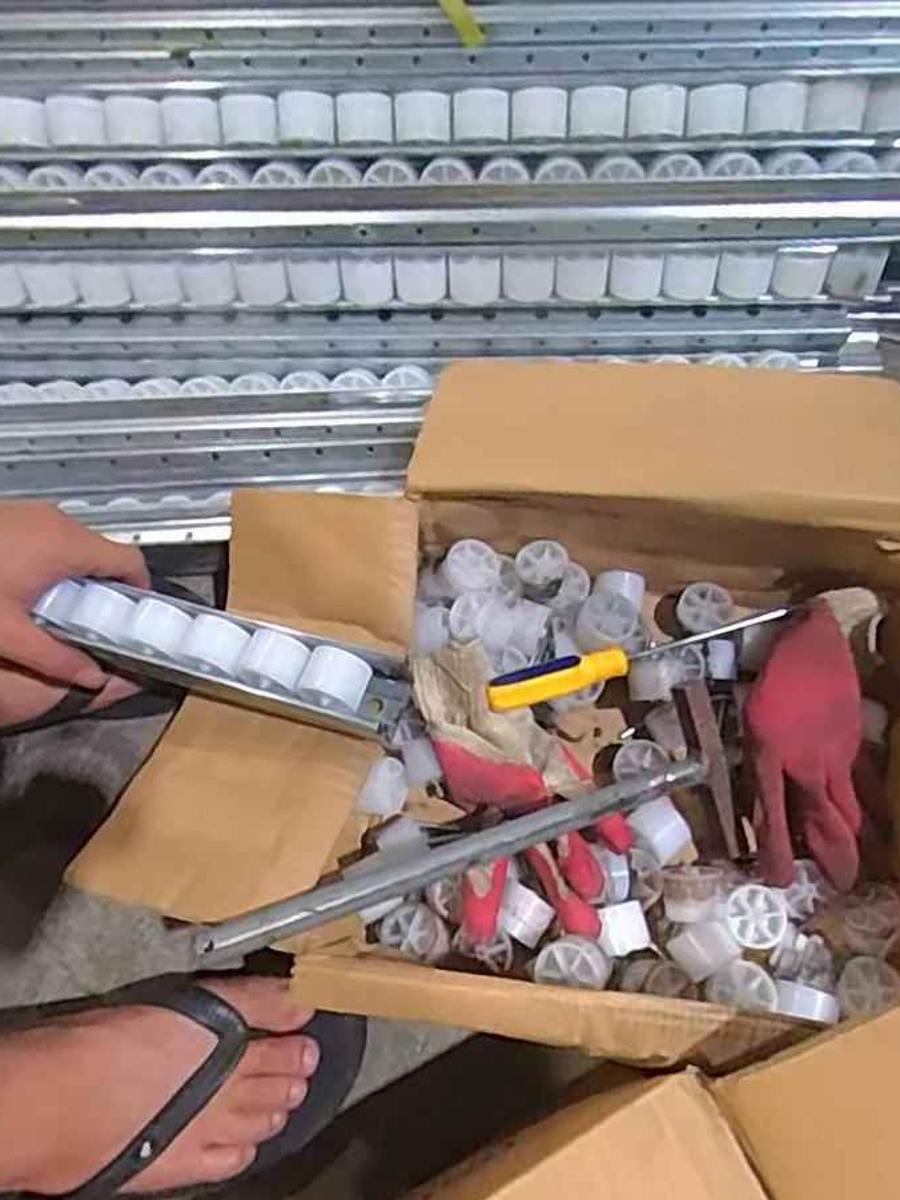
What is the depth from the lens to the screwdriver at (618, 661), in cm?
48.9
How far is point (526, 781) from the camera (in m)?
0.440
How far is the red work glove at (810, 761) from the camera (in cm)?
47.3
